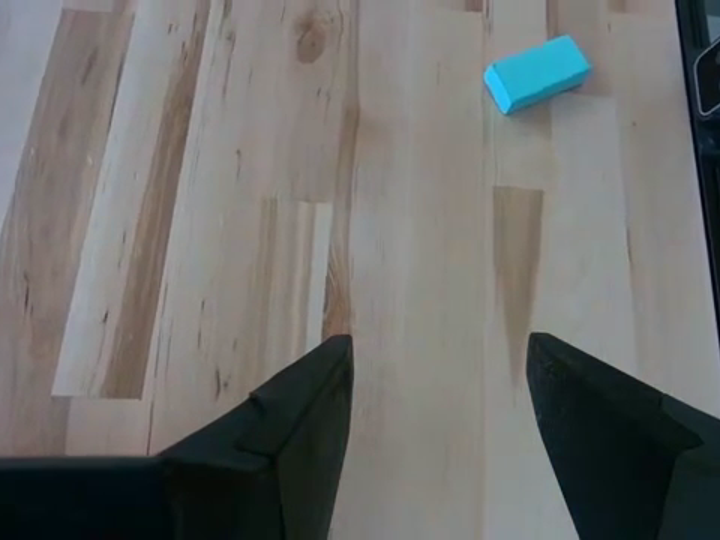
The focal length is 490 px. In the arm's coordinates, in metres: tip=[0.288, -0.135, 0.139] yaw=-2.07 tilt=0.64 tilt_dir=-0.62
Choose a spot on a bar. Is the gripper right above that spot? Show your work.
Bar: pixel (534, 72)
Spot straight below the gripper: (397, 394)
Offset right in the picture ≈ 0.084 m
Offset up in the picture ≈ 0.193 m
Picture right, in the arm's axes = (cos(yaw), sin(yaw)) = (cos(-2.07), sin(-2.07)) = (-0.479, -0.878)
Picture up, in the arm's axes = (-sin(yaw), cos(yaw)) = (0.878, -0.479)
Move = offset right × picture right + offset up × picture up = 0.084 × (-0.479, -0.878) + 0.193 × (0.878, -0.479) = (0.129, -0.166) m
Goal = tip + move = (0.288, -0.135) + (0.129, -0.166) = (0.417, -0.301) m
Distance to move = √(0.129² + (-0.166)²) = 0.210 m
Lined up (within 0.02 m)? 0.210 ≥ 0.02, so no
